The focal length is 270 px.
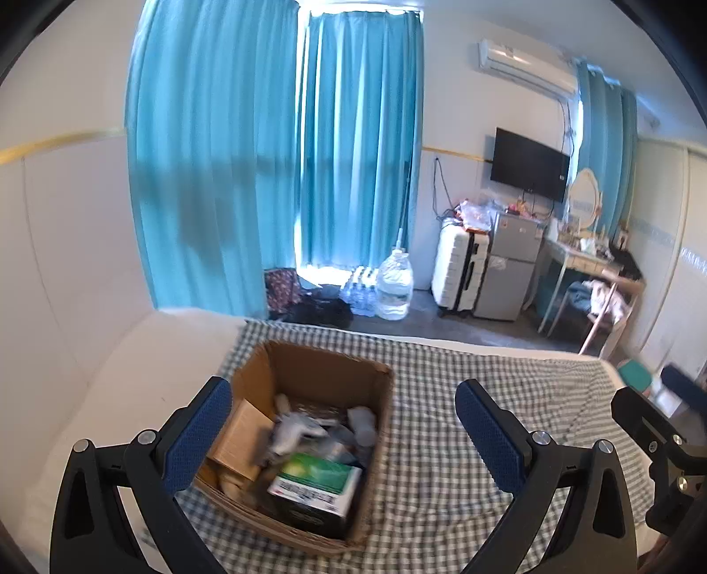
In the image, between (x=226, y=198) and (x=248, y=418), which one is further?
(x=226, y=198)

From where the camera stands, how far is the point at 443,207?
1.86 m

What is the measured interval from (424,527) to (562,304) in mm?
1963

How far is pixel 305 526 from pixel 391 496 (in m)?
0.15

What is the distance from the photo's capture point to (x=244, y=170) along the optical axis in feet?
3.72

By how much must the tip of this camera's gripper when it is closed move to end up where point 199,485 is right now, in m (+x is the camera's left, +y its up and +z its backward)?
(0.162, -0.173, -0.092)

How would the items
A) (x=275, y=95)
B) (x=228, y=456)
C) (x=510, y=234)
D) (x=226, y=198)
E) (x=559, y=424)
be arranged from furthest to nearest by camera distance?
(x=510, y=234) > (x=275, y=95) > (x=226, y=198) > (x=559, y=424) > (x=228, y=456)

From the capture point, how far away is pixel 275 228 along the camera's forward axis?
5.878 ft

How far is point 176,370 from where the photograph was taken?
1.671 ft

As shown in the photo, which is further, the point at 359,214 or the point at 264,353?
the point at 359,214

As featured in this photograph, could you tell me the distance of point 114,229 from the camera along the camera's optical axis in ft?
1.55

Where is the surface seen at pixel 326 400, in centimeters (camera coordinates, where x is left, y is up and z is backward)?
(2.9, -17.7, -46.6)

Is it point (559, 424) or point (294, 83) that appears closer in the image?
point (559, 424)

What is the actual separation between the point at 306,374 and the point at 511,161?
2.04m

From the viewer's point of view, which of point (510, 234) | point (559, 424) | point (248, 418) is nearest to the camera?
point (248, 418)

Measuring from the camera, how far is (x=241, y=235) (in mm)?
1256

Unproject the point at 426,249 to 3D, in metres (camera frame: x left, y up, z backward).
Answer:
(-0.655, 0.408, -2.036)

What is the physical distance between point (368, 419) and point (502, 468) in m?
0.36

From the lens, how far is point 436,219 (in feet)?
6.29

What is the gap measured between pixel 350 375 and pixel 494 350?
42.5 cm

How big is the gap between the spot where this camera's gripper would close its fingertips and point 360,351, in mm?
461

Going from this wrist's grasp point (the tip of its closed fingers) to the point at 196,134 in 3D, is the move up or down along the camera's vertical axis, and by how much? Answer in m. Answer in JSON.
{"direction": "up", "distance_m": 0.641}

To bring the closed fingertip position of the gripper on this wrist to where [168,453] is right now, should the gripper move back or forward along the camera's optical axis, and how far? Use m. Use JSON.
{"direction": "back", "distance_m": 0.074}

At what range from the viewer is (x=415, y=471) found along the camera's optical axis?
1.210 ft

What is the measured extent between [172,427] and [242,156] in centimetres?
132.0

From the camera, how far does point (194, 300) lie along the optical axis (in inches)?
37.79

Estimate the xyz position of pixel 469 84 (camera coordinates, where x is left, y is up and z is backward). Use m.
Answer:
(-0.917, 1.581, -1.339)
